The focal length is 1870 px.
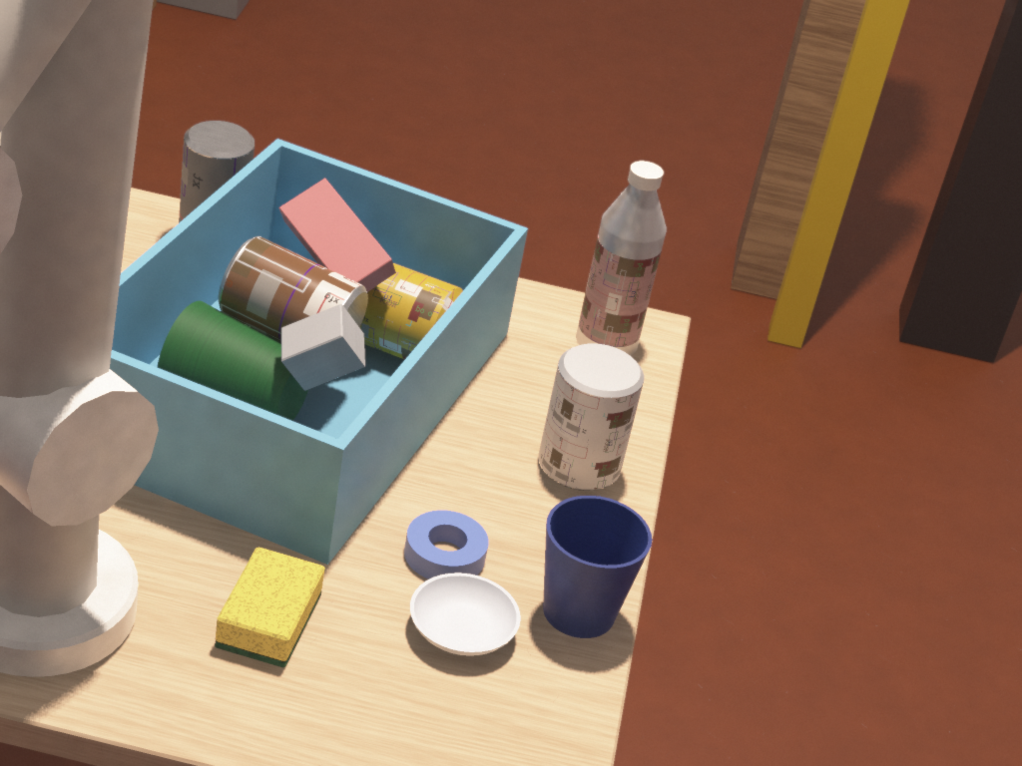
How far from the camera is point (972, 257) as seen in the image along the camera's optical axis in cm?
318.0

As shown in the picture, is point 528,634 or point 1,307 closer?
point 1,307

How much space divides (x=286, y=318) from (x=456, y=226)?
0.232 metres

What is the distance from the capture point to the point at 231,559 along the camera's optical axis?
1481 millimetres

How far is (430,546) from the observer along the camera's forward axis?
150.2 centimetres

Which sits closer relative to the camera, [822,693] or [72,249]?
[72,249]

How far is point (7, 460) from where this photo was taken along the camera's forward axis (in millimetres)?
1236

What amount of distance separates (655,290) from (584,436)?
1.756 m

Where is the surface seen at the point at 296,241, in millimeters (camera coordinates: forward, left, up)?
(1817, 208, 137)

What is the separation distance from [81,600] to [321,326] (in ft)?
1.002

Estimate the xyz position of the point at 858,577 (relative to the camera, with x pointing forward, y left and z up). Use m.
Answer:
(2.777, -0.517, -0.290)

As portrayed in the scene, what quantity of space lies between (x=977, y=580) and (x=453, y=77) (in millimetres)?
1598

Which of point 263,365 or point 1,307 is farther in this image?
point 263,365

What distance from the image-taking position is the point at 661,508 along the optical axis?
283.3 centimetres

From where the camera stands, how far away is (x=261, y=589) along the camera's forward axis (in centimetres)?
141.4

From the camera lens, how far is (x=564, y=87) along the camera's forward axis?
12.692 feet

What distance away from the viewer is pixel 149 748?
4.318 feet
